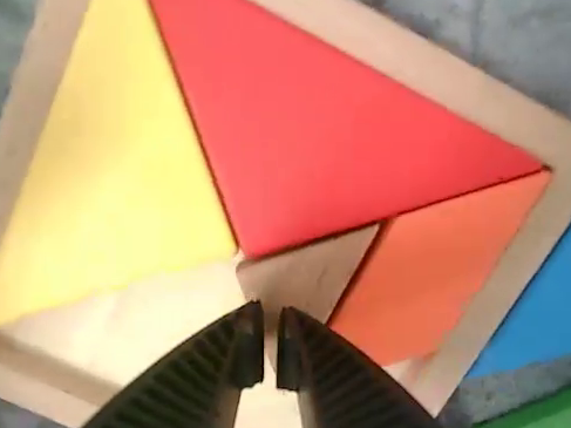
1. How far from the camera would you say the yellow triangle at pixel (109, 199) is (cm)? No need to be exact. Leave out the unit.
12
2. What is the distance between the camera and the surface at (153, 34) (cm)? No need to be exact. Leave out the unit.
11
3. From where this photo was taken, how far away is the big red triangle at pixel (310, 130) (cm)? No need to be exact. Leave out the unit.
11
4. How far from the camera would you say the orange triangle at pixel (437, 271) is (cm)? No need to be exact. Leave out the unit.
12
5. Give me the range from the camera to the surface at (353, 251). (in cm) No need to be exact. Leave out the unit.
12
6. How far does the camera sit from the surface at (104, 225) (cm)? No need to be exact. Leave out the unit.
12
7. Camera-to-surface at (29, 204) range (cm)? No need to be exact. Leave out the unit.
12
